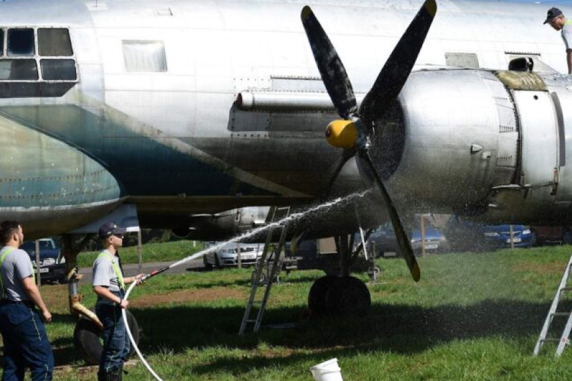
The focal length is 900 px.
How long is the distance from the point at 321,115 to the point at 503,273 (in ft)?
46.6

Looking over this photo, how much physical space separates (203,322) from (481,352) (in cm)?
774

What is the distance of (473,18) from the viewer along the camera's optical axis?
14.8 m

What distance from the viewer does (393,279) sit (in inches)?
994

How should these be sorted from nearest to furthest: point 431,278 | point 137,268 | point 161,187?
point 161,187
point 431,278
point 137,268

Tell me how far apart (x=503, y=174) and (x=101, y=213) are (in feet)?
18.2

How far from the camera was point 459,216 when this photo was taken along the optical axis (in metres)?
12.0

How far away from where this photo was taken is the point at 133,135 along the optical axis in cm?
1252

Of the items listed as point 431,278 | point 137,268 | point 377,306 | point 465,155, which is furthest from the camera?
point 137,268

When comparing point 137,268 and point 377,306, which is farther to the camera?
point 137,268

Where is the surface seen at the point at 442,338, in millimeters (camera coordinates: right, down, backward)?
(2163, 2052, -12452)

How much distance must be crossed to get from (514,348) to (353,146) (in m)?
3.16

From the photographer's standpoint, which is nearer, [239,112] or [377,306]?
[239,112]

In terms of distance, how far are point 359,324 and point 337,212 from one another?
191 centimetres

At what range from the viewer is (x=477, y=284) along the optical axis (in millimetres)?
22535

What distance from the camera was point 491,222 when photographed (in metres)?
11.9

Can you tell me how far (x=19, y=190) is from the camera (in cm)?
1205

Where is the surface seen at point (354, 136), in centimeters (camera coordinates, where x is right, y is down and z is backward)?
(84, -66, -1105)

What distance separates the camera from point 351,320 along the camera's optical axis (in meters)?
15.5

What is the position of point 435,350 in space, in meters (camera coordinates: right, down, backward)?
(1.89, 2.01, -11.36)

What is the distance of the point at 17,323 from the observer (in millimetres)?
9408

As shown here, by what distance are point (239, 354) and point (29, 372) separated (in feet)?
9.40

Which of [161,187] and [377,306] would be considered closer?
[161,187]
